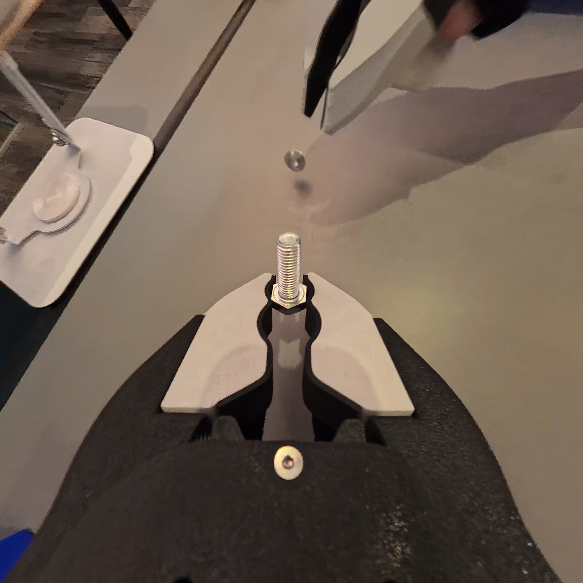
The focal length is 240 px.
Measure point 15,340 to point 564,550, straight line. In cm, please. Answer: 46.5 centimetres
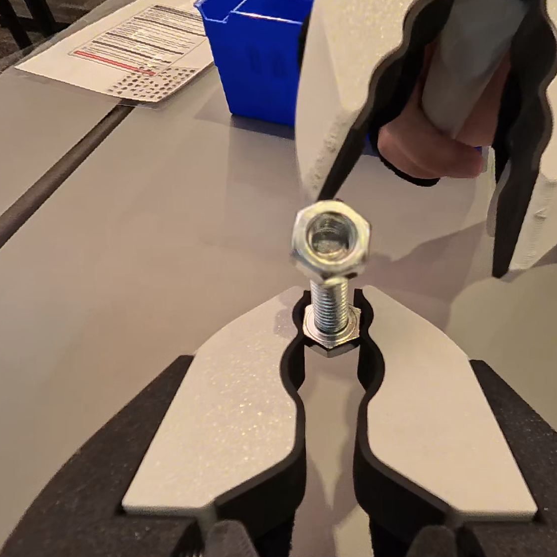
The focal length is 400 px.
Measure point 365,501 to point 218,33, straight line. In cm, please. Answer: 42.0 centimetres
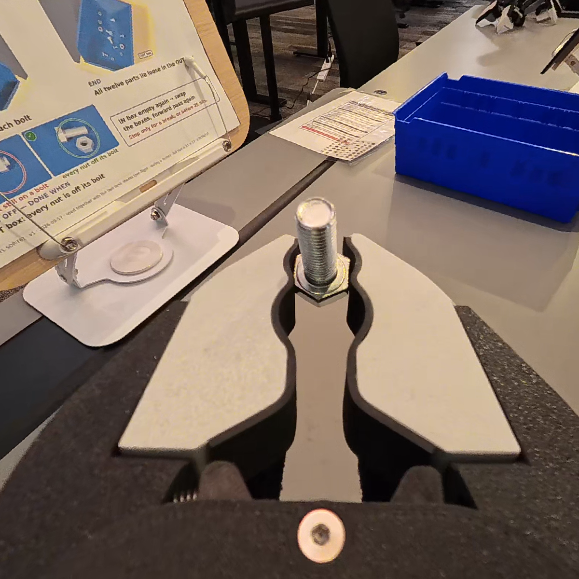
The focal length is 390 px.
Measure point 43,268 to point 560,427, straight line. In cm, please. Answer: 36.0 centimetres
